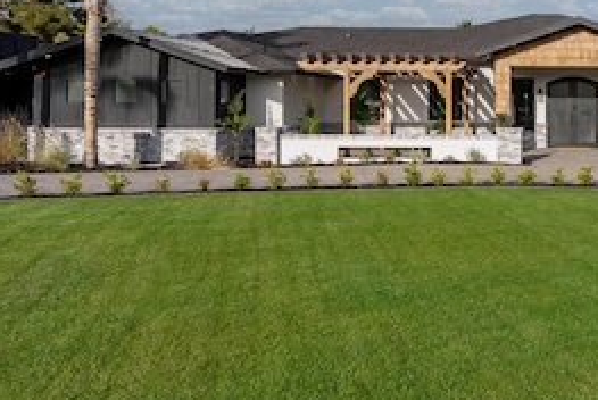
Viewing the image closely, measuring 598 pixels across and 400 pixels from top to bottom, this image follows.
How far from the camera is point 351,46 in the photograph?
30962 mm

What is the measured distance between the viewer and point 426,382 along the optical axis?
627 cm

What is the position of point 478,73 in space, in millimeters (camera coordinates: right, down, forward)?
(5776, -4044, 27879)

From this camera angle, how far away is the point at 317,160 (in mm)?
23311

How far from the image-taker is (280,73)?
25998 millimetres

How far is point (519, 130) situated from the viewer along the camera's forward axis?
22.3 m

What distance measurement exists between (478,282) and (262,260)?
2.59 meters

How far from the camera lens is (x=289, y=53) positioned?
29.7 meters

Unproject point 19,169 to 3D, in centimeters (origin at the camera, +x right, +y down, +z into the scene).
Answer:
(-646, -80, 2198)

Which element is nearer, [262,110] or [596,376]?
[596,376]

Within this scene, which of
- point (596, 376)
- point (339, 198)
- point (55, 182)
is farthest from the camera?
point (55, 182)

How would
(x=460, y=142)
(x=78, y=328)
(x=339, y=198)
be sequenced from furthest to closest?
(x=460, y=142)
(x=339, y=198)
(x=78, y=328)

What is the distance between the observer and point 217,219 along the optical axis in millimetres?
13359

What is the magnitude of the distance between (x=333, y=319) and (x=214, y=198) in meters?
8.39

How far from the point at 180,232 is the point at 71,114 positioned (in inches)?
565

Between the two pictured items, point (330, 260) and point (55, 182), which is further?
point (55, 182)

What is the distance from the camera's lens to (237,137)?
78.4ft

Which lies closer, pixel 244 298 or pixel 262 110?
pixel 244 298

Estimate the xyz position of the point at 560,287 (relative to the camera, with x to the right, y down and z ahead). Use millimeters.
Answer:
(2615, 883, 8753)

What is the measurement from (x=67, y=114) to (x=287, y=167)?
6.79 m

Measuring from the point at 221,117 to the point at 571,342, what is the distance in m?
18.4

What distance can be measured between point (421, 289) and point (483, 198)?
22.6ft

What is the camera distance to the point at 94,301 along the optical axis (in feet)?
28.4
